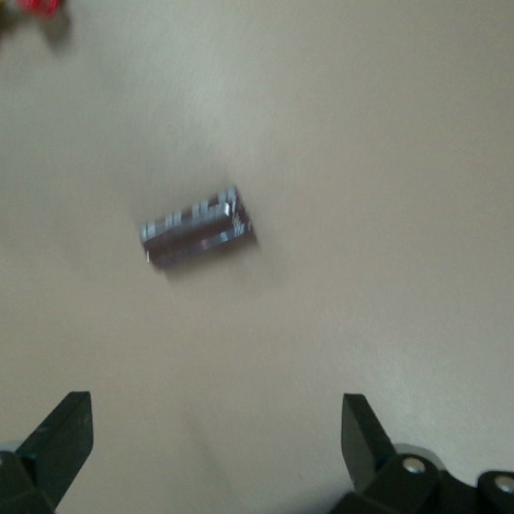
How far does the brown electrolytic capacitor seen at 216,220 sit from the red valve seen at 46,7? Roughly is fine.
6 inches.

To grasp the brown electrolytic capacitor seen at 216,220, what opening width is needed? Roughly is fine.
1 inch.

